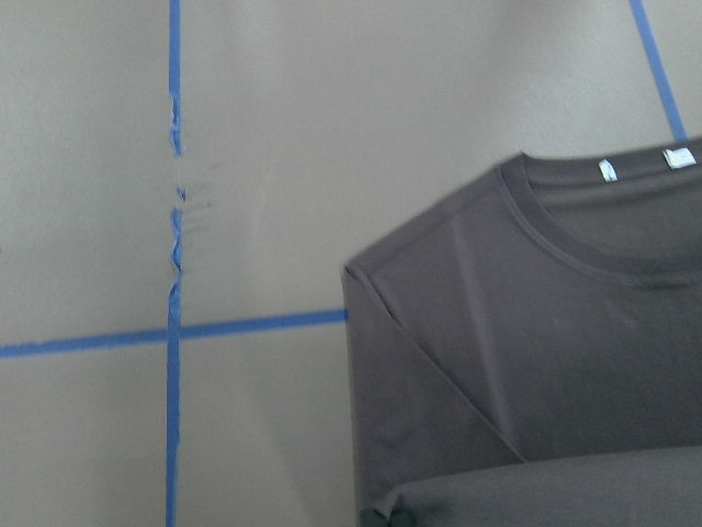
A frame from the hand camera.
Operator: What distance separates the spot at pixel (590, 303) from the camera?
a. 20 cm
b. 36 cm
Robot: b
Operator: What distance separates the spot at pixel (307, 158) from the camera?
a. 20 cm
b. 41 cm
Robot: b
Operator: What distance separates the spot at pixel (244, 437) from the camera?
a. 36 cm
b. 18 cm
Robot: a
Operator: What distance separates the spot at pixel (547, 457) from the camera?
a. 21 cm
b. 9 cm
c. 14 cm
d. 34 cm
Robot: d
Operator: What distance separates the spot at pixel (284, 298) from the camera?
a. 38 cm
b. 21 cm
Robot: a
